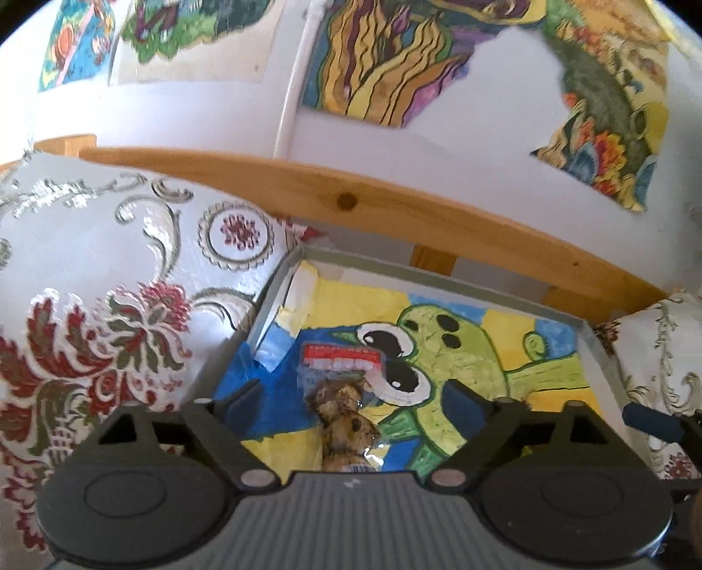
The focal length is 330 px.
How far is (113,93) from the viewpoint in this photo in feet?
0.984

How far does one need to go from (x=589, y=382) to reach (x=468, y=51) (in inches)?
16.17

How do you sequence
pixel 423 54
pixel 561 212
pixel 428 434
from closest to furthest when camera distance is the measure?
pixel 428 434 < pixel 423 54 < pixel 561 212

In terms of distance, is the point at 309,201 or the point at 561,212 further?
the point at 561,212

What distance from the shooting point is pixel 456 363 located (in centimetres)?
27.7

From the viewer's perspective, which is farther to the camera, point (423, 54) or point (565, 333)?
point (565, 333)

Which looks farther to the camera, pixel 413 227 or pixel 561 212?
pixel 561 212

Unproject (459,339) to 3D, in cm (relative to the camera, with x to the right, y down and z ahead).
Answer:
(10.1, 3.4, 30.0)

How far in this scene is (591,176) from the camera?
1.113 feet

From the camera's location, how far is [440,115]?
0.328 meters

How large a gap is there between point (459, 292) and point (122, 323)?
0.307 meters

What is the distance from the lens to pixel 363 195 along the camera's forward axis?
1.033 feet

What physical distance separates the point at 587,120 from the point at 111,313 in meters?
0.552

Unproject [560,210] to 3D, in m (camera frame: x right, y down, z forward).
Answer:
(0.283, -0.129, 0.368)

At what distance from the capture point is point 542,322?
336 mm

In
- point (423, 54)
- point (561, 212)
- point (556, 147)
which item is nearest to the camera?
point (423, 54)

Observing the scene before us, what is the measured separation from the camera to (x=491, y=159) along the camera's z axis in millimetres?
348

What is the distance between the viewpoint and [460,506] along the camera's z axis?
5.0 centimetres

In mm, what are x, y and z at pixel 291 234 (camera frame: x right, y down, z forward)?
(-61, -68, 308)

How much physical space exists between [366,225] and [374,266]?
4.5cm

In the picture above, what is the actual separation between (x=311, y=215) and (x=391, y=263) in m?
0.096

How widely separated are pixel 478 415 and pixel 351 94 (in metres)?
0.357

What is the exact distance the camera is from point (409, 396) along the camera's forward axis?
0.789ft
